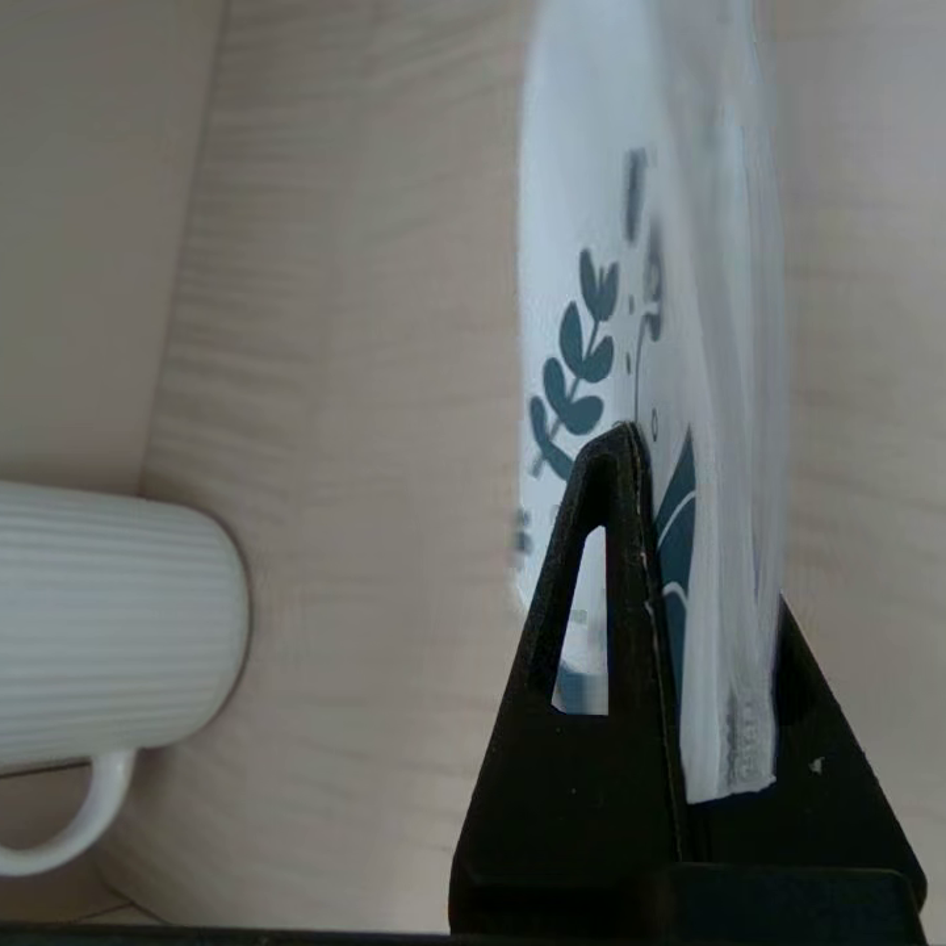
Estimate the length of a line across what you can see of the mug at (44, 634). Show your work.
Physical size ~ 12.5 cm
Edge pixels: (14, 876), (63, 489)
Size in pixels = sqrt((63 - 14)**2 + (876 - 489)**2) = 390 px
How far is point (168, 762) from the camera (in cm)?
33.4
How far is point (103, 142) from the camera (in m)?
0.347
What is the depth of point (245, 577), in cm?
32.3
